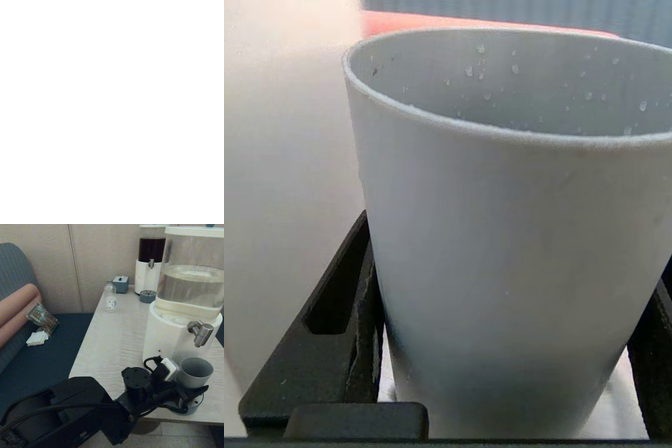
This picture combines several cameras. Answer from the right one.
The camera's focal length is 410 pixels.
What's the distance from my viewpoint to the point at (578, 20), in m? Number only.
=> 0.902
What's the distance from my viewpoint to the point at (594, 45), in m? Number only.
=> 0.101
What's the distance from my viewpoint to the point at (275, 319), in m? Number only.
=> 0.134
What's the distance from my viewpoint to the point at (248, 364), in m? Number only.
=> 0.126
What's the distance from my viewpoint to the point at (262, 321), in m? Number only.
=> 0.128
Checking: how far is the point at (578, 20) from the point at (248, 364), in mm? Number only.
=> 990
